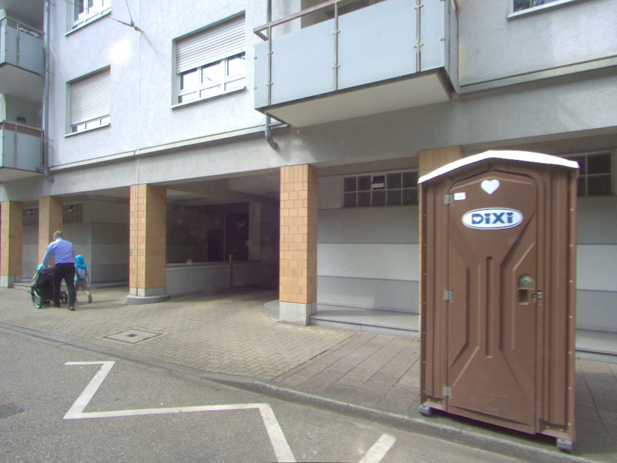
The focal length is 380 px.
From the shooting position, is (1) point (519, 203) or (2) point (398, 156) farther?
(2) point (398, 156)

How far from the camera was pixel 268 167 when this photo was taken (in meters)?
7.27

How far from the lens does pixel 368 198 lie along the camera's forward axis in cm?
771

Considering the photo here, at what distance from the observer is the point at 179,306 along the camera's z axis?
8.51 meters

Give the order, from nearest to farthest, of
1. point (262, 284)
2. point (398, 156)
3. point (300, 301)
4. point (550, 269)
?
1. point (550, 269)
2. point (398, 156)
3. point (300, 301)
4. point (262, 284)

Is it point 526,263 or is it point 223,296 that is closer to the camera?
point 526,263

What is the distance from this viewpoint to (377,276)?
24.5 feet

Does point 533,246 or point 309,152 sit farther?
point 309,152

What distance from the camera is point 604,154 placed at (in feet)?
19.1

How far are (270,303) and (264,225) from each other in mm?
5352

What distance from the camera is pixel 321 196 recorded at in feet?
26.8

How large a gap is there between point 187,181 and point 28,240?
10.1 metres

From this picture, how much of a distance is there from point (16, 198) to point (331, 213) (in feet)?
36.4

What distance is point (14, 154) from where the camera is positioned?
10804mm

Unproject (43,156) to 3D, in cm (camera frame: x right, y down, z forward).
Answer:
(-801, -217, 1143)

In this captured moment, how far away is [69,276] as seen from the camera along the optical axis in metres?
8.60

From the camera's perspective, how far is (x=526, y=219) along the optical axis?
2.92 metres

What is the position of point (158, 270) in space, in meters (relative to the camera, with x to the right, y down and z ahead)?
(-3.72, 0.92, 9.34)

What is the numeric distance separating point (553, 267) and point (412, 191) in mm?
4554

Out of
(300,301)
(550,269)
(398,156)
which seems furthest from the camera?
(300,301)

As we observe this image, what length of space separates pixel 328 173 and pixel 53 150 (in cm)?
881

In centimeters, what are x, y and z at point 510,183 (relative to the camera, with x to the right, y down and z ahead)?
(157, -35, 296)

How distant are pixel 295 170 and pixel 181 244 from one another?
10196 mm
